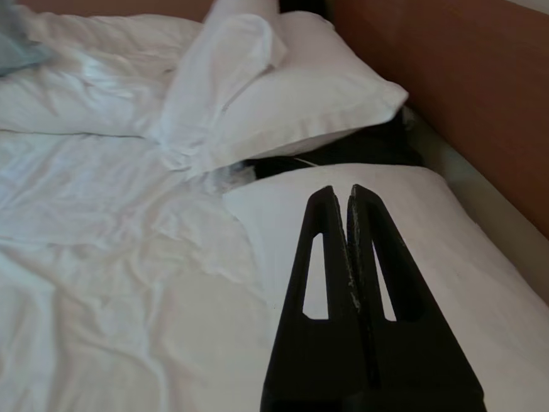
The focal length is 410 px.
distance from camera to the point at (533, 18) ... 595 mm
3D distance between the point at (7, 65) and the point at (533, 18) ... 1198 mm
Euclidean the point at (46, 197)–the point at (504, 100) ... 947 mm
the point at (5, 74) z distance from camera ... 1131 mm
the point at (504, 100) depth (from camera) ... 679 mm
